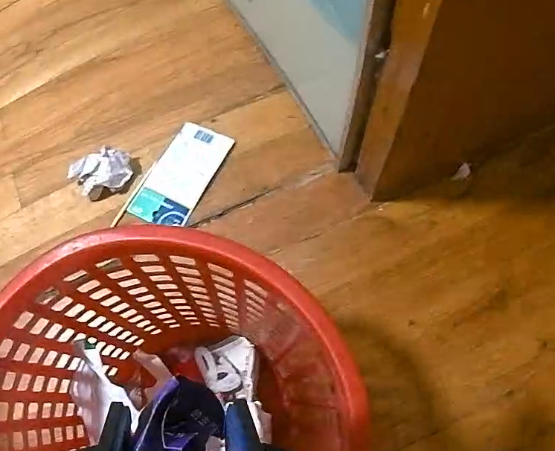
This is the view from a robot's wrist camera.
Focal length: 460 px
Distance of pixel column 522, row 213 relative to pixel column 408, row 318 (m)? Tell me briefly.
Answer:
approx 0.216 meters
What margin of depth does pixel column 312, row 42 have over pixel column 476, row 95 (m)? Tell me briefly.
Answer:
Approximately 0.059 meters.
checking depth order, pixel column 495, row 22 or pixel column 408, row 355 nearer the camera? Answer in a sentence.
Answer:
I'd say pixel column 495, row 22.
